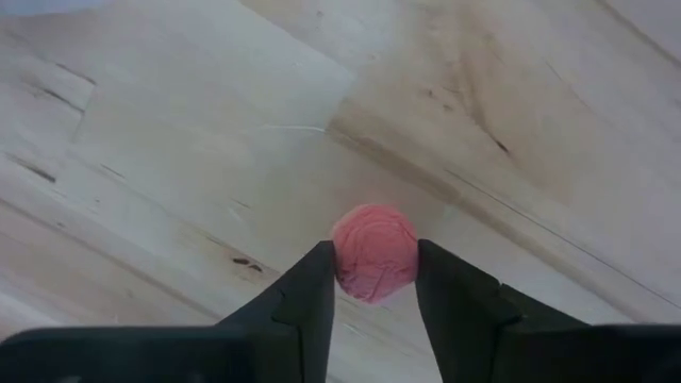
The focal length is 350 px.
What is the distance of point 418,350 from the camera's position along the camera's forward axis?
0.436ft

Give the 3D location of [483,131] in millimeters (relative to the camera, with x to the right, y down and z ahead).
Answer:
(47, -21, 114)

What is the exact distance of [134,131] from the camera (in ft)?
0.383

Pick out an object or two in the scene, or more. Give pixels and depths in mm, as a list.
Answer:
- pink ball [374,253]: 100 mm

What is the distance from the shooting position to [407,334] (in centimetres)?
13.1

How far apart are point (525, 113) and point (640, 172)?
45 mm

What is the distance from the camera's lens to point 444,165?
0.116 m

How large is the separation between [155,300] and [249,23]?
10.5cm

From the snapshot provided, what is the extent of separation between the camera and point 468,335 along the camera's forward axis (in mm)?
69

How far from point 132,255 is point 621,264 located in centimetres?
17.8

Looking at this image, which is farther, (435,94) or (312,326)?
(435,94)

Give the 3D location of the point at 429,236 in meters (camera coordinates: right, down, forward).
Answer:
(0.031, 0.015, 0.122)

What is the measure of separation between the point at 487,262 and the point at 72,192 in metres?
0.151

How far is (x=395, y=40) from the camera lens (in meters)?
0.109

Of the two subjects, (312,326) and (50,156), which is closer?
(312,326)

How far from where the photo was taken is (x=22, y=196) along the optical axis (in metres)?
0.123

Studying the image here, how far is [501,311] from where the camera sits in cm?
6.1
